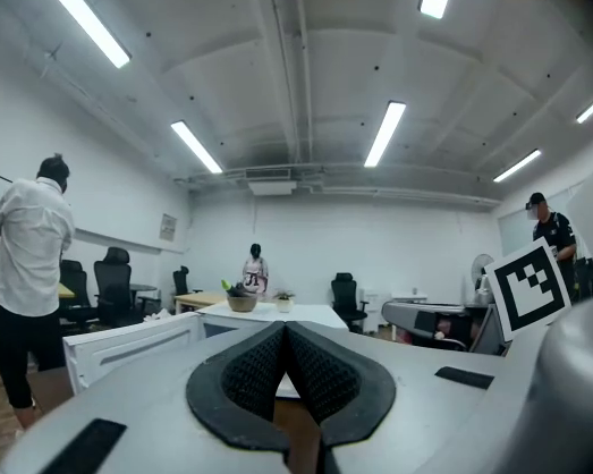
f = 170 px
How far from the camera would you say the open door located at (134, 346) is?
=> Roughly 0.223 m.
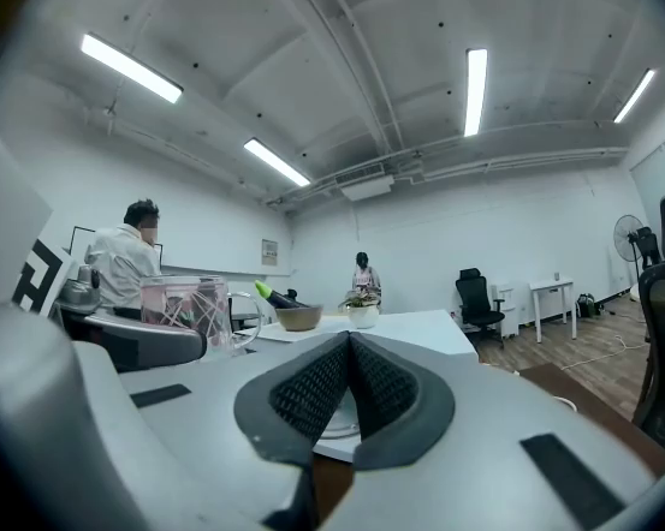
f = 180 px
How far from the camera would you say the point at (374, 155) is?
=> Roughly 3.141 m.
